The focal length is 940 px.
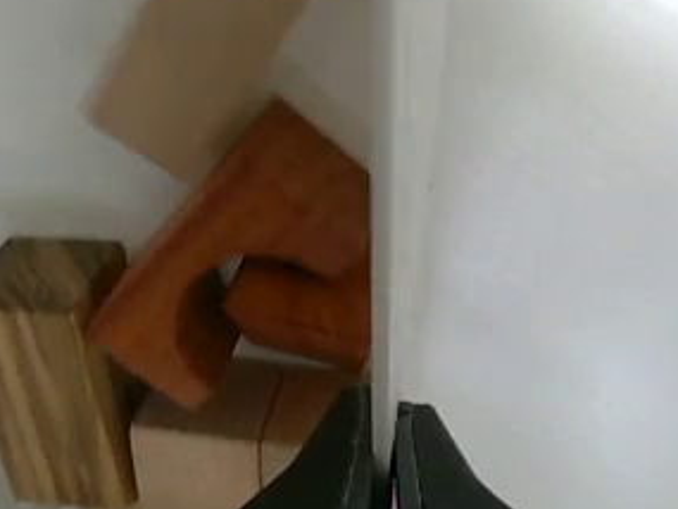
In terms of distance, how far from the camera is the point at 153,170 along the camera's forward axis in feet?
0.75

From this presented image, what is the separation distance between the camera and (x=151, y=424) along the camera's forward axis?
9.13 inches

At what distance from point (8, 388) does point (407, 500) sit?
0.509 ft

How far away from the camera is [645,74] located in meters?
0.21

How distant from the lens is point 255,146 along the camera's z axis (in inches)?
8.02

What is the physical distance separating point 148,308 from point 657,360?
126mm

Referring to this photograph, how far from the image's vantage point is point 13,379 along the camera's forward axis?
0.737 ft

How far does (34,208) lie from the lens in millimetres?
238

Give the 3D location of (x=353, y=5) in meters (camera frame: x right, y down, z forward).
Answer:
(0.003, -0.053, 0.200)

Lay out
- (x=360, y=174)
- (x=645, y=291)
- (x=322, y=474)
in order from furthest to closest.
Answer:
(x=645, y=291) > (x=360, y=174) > (x=322, y=474)

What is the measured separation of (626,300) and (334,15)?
9.9 centimetres

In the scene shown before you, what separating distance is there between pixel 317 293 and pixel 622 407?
0.288 ft

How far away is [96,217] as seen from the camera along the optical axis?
0.774 feet

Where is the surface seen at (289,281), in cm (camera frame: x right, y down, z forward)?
(-1.1, 0.6, 21.8)

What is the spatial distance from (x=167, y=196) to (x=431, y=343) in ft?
0.25

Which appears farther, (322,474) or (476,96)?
(476,96)

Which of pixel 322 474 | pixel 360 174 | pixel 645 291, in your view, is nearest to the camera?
pixel 322 474

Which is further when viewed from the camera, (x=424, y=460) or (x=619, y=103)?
(x=619, y=103)

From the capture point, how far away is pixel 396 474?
0.354ft

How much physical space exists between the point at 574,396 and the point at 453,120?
80mm

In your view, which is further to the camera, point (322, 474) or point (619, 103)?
point (619, 103)

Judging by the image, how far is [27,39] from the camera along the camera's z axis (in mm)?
222

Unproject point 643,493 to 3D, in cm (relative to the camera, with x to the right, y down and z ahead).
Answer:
(8.3, 6.5, 25.0)
